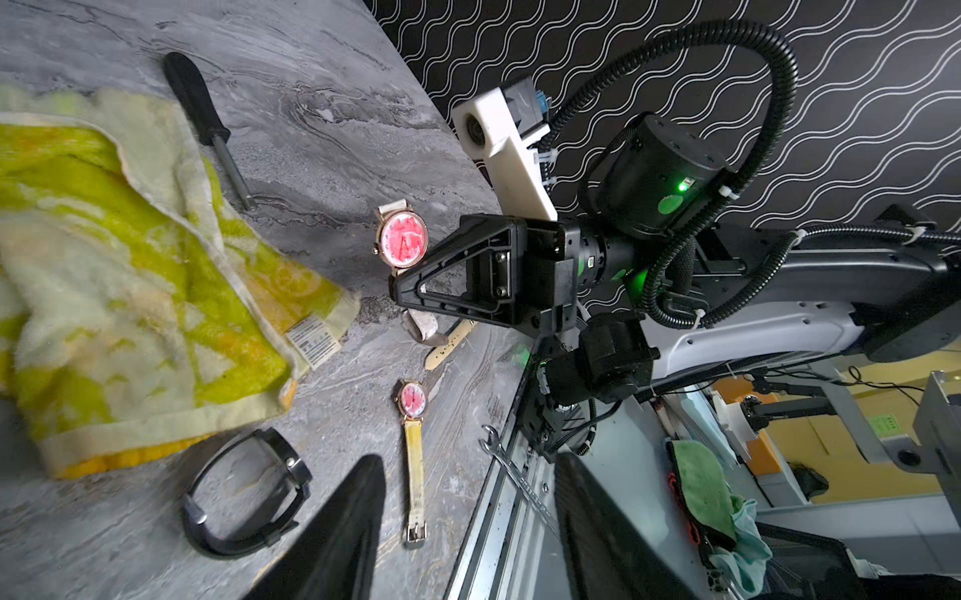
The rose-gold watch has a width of 2.9 cm.
